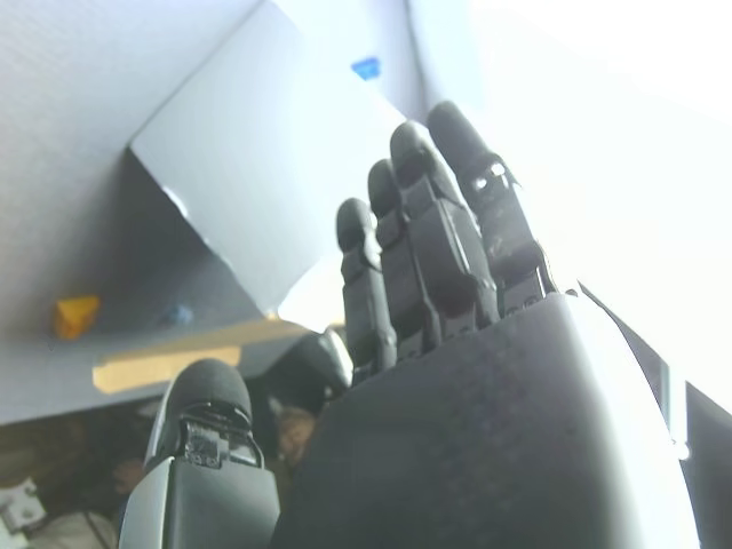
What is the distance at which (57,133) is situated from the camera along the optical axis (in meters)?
0.228

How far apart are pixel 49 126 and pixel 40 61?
40 mm

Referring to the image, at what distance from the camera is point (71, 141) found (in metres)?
0.236

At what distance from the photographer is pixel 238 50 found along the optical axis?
9.97 inches

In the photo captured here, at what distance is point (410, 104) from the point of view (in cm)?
47.2

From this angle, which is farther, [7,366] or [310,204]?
[7,366]

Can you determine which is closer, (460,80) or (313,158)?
(313,158)

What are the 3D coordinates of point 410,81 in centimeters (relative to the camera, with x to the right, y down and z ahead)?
(2.2, -24.8, 44.2)

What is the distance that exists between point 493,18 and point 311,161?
0.214m

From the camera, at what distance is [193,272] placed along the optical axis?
43.3 cm

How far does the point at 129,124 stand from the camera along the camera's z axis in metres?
0.255

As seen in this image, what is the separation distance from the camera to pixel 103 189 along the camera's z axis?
278 millimetres

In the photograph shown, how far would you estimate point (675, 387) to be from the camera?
0.478 meters

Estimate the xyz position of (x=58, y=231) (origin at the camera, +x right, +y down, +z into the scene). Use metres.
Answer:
(-0.249, -0.045, 0.278)

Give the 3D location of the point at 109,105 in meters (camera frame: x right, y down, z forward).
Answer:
(-0.180, -0.119, 0.237)

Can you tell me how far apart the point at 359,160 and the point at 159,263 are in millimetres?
273

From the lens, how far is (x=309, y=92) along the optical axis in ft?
0.782

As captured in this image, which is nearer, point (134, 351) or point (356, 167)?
point (356, 167)

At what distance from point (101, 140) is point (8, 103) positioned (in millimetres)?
53

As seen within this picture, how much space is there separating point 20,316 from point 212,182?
0.739 feet

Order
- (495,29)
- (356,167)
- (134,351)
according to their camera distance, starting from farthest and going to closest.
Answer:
1. (134,351)
2. (495,29)
3. (356,167)

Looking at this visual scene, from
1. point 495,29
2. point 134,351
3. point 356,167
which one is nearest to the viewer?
point 356,167

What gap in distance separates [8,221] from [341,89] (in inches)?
9.43
